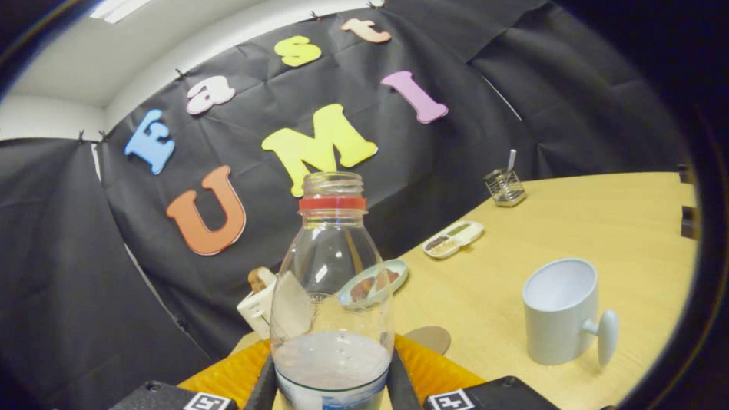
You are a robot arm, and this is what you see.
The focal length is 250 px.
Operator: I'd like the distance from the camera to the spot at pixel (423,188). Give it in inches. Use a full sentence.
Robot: In this image, the depth of the spot at pixel (423,188) is roughly 34.0 inches.
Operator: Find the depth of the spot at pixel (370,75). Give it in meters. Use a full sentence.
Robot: Relative to the camera, the spot at pixel (370,75) sits at a depth of 0.917 meters.
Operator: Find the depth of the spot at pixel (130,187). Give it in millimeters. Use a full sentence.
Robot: In camera coordinates, the spot at pixel (130,187) has a depth of 728 millimeters.
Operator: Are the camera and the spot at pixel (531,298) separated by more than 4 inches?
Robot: Yes
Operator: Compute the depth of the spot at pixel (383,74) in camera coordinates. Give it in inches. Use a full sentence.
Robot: The depth of the spot at pixel (383,74) is 36.4 inches.
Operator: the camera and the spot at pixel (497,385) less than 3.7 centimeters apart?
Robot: No
